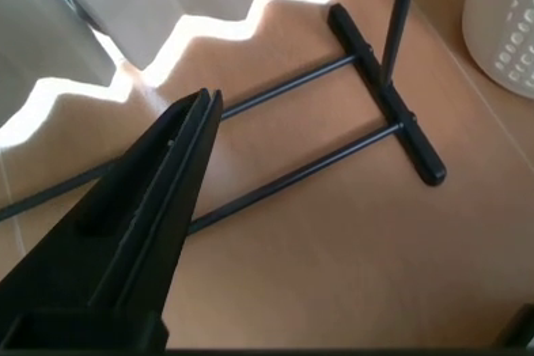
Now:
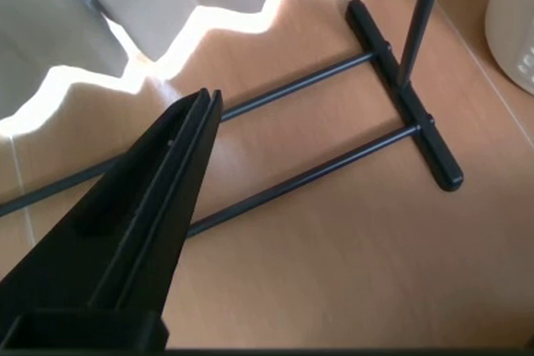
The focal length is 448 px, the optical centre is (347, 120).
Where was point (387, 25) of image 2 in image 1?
[368, 28]
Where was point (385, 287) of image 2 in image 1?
[374, 281]
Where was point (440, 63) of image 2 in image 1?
[421, 63]
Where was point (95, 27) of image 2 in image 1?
[82, 38]
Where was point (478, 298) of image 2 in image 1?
[465, 287]
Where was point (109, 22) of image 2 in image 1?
[95, 32]
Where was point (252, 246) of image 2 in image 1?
[242, 246]
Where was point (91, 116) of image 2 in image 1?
[79, 125]
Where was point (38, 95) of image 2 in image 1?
[26, 107]
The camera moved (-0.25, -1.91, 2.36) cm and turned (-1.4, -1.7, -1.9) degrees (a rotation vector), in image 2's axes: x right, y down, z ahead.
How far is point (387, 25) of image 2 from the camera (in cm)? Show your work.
Same point in image 1: (368, 28)
Lens distortion: small
With the camera's turn undone = (368, 28) rotated by (1.4, 1.7, 1.9) degrees = (385, 17)
Shift in y = 17 − 25 = -8 px, too small to triangulate
Depth by eye ≈ 90.4 cm
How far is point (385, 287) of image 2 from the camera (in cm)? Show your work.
Same point in image 1: (374, 281)
Lens distortion: small
With the camera's turn undone = (374, 281) rotated by (1.4, 1.7, 1.9) degrees = (382, 270)
Shift in y = 270 − 287 = -17 px
Pixels from centre = 270 − 120 = 150 px
Depth = (focal length × move down − pixels from centre × move ahead) / shift = (448 × (-1.91) − 150 × 2.36) / (-17) = (-855.68 − 354) / (-17) = -1209.68 / (-17) = 71.2 cm
